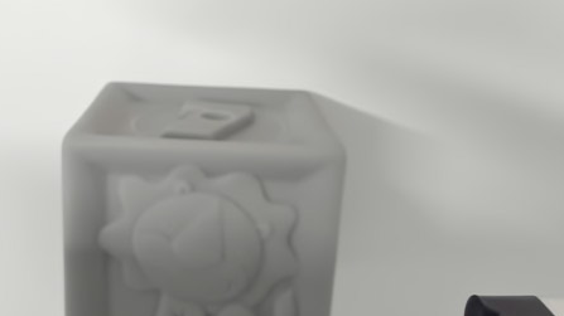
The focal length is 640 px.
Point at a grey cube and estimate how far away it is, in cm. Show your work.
Position in the image: (203, 190)
Opposite edges: (65, 229), (337, 239)
Size in the image = √((337 − 65)² + (239 − 229)²) = 272 px
Physical size ≈ 5.4 cm
Distance = focal length × physical size / size in the image = 640 × 5.4 / 272 = 12.7 cm
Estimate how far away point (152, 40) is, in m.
0.164
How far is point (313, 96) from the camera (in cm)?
16.9
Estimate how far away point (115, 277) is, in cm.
12.9
